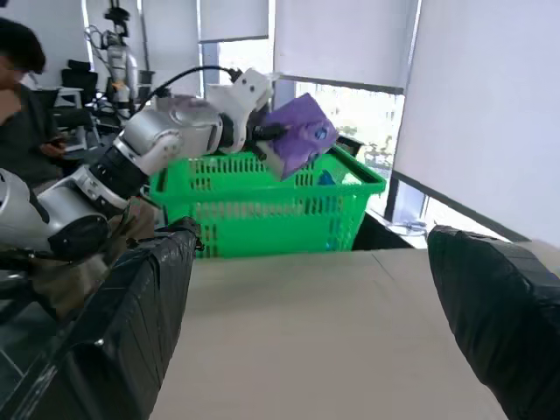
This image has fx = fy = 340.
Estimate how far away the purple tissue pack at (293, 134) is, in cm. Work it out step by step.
Real size ≈ 9.8 cm
Opposite edges: (266, 153), (324, 114)
Size in the image = √((324 - 266)² + (153 - 114)²) = 70 px
Depth = focal length × real size / size in the image = 340 × 9.8 / 70 = 47.6 cm
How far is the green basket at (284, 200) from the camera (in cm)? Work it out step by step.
Real size ≈ 34.6 cm
Opposite edges: (166, 208), (368, 196)
Size in the image = √((368 - 166)² + (208 - 196)²) = 202 px
Depth = focal length × real size / size in the image = 340 × 34.6 / 202 = 58.2 cm
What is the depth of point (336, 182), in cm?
74.3
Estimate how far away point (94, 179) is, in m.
0.387
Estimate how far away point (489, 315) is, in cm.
7.2
